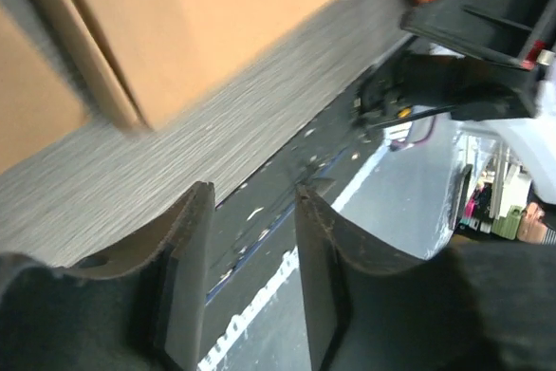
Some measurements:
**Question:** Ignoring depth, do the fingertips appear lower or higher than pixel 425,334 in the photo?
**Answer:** The fingertips are higher in the photo.

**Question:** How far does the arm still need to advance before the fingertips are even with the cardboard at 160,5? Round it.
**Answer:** About 3 inches.

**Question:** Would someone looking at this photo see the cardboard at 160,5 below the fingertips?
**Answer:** No.

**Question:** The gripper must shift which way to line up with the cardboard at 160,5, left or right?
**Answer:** The cardboard at 160,5? left.

